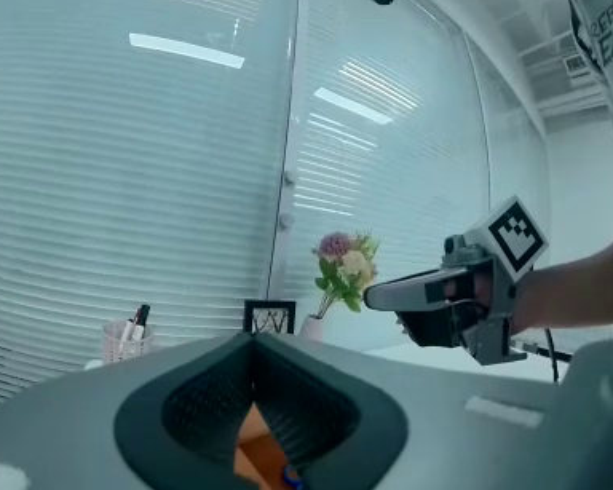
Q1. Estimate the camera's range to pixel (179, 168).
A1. 41.7 centimeters

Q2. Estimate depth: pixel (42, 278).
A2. 29.3 centimeters

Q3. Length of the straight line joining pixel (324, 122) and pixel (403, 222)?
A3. 39.1 centimeters

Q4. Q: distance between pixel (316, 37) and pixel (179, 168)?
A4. 55.9 centimeters

